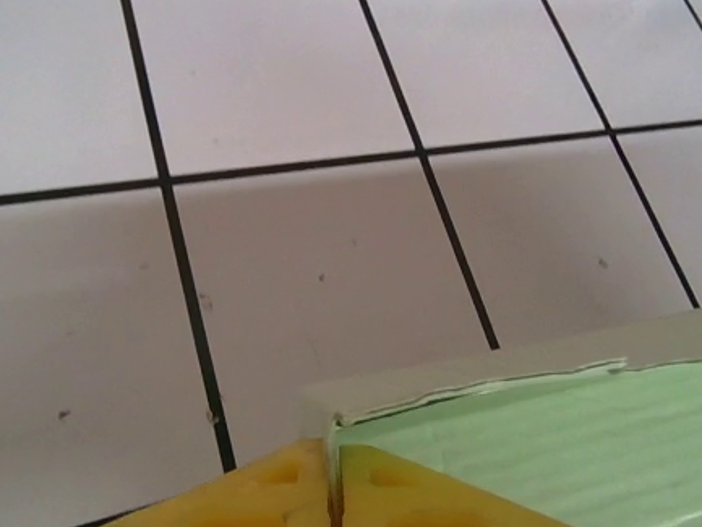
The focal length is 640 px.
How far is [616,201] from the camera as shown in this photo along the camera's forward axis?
0.277 m

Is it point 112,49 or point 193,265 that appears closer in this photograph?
point 193,265

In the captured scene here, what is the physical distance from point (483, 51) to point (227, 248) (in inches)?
6.10

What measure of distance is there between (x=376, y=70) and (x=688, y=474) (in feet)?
0.645

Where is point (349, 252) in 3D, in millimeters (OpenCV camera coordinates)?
(-1, -4, 226)

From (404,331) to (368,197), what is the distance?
2.03 inches

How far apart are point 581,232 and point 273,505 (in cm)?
22.0

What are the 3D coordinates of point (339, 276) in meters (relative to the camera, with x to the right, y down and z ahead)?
(-0.004, 0.004, 0.221)

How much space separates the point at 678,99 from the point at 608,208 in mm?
90

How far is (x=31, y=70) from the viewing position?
0.212m

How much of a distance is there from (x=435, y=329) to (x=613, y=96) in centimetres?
15.9

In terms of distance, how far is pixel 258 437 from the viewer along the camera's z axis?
7.56 inches

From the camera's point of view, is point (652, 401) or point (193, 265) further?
point (193, 265)

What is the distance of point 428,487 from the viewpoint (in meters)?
0.078

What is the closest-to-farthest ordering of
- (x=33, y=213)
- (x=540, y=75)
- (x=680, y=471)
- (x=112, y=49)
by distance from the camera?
1. (x=680, y=471)
2. (x=33, y=213)
3. (x=112, y=49)
4. (x=540, y=75)

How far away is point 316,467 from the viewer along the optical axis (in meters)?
0.082

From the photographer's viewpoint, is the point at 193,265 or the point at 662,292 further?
the point at 662,292

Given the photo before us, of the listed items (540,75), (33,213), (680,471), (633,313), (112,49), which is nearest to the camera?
(680,471)

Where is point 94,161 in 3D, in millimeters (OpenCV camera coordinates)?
(-85, -34, 207)

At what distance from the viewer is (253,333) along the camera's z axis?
0.203 m

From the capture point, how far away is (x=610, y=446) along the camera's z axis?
0.110 metres

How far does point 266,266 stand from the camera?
21.3 cm

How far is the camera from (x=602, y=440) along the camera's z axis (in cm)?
11.0
